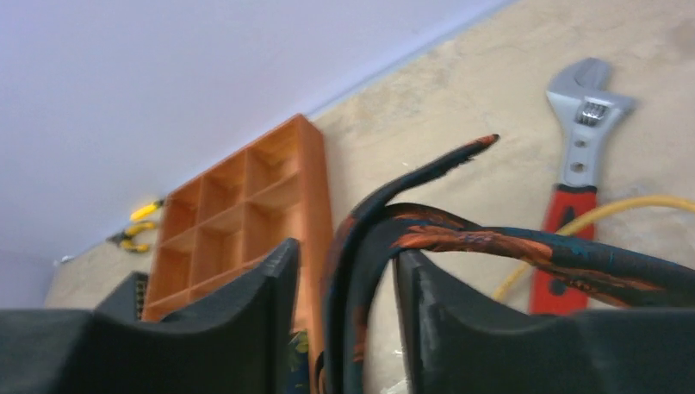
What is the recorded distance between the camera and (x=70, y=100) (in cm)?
51.1

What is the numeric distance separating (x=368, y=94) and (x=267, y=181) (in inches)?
6.65

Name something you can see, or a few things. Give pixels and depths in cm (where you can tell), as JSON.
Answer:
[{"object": "tie", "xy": [494, 243]}, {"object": "wrench", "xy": [580, 122], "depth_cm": 29.5}]

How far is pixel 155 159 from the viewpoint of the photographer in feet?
1.994

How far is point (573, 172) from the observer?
283mm

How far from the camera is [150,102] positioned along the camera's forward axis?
1.707 feet

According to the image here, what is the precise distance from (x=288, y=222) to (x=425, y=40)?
276mm

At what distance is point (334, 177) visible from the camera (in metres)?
0.443

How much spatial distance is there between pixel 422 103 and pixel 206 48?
0.274 meters

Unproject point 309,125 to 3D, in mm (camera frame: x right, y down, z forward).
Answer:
(-47, -88, 466)

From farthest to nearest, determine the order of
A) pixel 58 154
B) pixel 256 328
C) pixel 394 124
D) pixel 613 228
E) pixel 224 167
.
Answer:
1. pixel 58 154
2. pixel 224 167
3. pixel 394 124
4. pixel 613 228
5. pixel 256 328

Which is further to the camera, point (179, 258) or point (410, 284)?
point (179, 258)

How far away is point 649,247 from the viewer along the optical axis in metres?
0.243

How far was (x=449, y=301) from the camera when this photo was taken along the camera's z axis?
0.272ft

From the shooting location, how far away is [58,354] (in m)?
0.032

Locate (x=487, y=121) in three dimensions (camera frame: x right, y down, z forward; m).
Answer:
(0.134, -0.071, 0.357)

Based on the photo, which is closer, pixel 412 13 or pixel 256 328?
pixel 256 328

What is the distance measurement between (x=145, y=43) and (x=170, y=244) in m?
0.254
